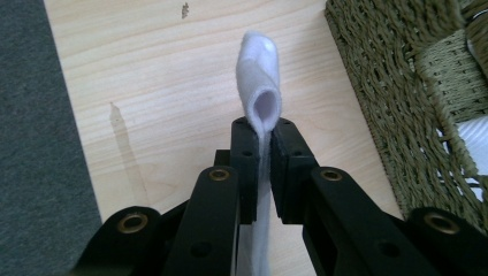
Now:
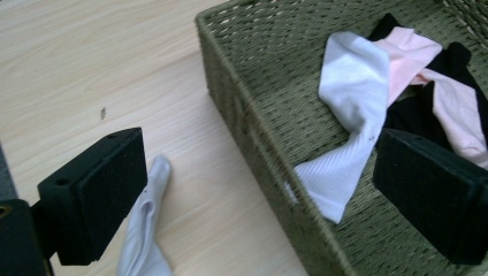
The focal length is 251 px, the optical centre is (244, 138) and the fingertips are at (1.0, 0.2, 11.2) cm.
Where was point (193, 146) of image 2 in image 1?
[298, 76]
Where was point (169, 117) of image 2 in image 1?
[271, 33]
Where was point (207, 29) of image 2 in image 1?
out of view
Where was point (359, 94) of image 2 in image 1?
out of view
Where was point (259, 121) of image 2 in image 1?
out of view
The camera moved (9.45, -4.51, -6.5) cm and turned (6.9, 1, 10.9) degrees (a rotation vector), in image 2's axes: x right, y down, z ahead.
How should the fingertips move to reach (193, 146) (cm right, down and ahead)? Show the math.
Same point in image 1: (298, 76)
Lens distortion: small
Corrected for the turn = (298, 76) rotated by (-6.9, -1, -10.9) degrees = (283, 99)
Disparity in x = 283 - 193 = 90 px
Pixels from centre = 283 - 244 = 39 px
Depth = (focal length * move right - pixels from centre * move ahead) / disparity = (251 * 9.45 - 39 * (-6.5)) / 90 = (2371.95 - (-253.5)) / 90 = 2625.45 / 90 = 29.2 cm
Right of the camera = (x - centre x) * depth / focal length = (193 - 244) * 29.2 / 251 = -5.9 cm
Down from the camera = (y - centre y) * depth / focal length = (146 - 138) * 29.2 / 251 = 0.9 cm
Offset = (right, down, depth) - fingertips = (-5.9, 0.9, 29.2) - (1.0, 0.2, 11.2) = (-6.9, 0.7, 18.0) cm
If I closed now, would that point be between the fingertips? no
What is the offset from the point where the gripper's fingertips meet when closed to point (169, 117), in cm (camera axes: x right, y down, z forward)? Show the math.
Same point in image 1: (271, 33)
Lens distortion: small
Corrected for the turn = (271, 33) rotated by (-6.9, -1, -10.9) degrees = (249, 64)
Disparity in x = 249 - 169 = 80 px
Pixels from centre = 249 - 244 = 5 px
Depth = (focal length * move right - pixels from centre * move ahead) / disparity = (251 * 9.45 - 5 * (-6.5)) / 80 = (2371.95 - (-32.5)) / 80 = 2404.45 / 80 = 30.1 cm
Right of the camera = (x - centre x) * depth / focal length = (169 - 244) * 30.1 / 251 = -9.0 cm
Down from the camera = (y - centre y) * depth / focal length = (117 - 138) * 30.1 / 251 = -2.5 cm
Offset = (right, down, depth) - fingertips = (-9.0, -2.5, 30.1) - (1.0, 0.2, 11.2) = (-10.0, -2.7, 18.9) cm
If I closed now, would that point be between the fingertips? no
